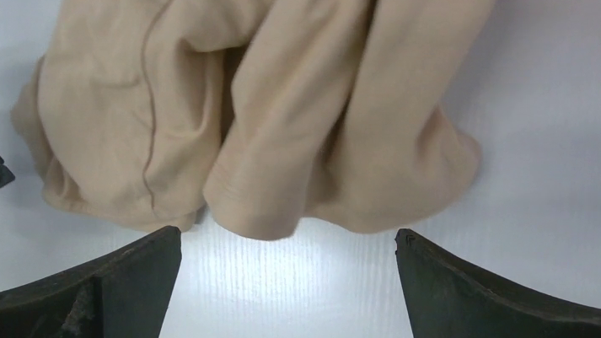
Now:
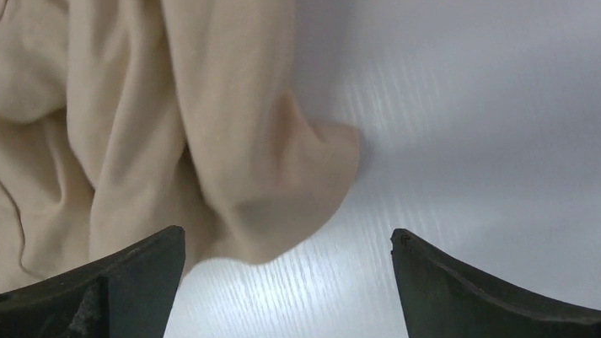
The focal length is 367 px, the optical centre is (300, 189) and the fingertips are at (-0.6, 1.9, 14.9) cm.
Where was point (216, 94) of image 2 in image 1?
[396, 75]
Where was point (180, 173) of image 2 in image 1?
[331, 133]
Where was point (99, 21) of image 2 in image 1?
out of view
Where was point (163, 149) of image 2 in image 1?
[330, 109]
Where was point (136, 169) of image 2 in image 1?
[302, 120]
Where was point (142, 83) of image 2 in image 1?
[337, 46]
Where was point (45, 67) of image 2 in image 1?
[229, 8]
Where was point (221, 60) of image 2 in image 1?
[413, 47]
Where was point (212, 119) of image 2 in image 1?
[386, 95]
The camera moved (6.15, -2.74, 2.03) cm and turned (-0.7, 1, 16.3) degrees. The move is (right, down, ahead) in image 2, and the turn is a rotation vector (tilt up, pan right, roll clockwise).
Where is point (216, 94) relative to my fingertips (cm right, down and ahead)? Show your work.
In image 1: (396, 75)
Lens distortion: small
Without the rotation = (396, 75) rotated by (0.7, -1, -16.3) degrees = (353, 49)
Disparity in x = 353 - 216 = 137 px
Pixels from centre = 353 - 300 = 53 px
Depth = (focal length × move right - pixels from centre × move ahead) / disparity = (367 × 6.15 - 53 × 2.03) / 137 = (2257.05 - 107.59) / 137 = 2149.46 / 137 = 15.7 cm
Right of the camera = (x - centre x) × depth / focal length = (216 - 300) × 15.7 / 367 = -3.6 cm
Down from the camera = (y - centre y) × depth / focal length = (94 - 189) × 15.7 / 367 = -4.1 cm
From the fingertips = (right, down, depth) - fingertips = (-3.6, -4.1, 15.7) - (-0.6, 1.9, 14.9) = (-3.0, -6.0, 0.8) cm
If I closed now, would that point be between the fingertips? no
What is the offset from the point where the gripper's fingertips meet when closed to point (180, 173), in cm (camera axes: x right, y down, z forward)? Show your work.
In image 1: (331, 133)
Lens distortion: small
Without the rotation = (331, 133) rotated by (0.7, -1, -16.3) degrees = (307, 123)
Disparity in x = 307 - 180 = 127 px
Pixels from centre = 307 - 300 = 7 px
Depth = (focal length × move right - pixels from centre × move ahead) / disparity = (367 × 6.15 - 7 × 2.03) / 127 = (2257.05 - 14.21) / 127 = 2242.84 / 127 = 17.7 cm
Right of the camera = (x - centre x) × depth / focal length = (180 - 300) × 17.7 / 367 = -5.8 cm
Down from the camera = (y - centre y) × depth / focal length = (173 - 189) × 17.7 / 367 = -0.8 cm
From the fingertips = (right, down, depth) - fingertips = (-5.8, -0.8, 17.7) - (-0.6, 1.9, 14.9) = (-5.2, -2.7, 2.8) cm
If I closed now, would that point be between the fingertips? no
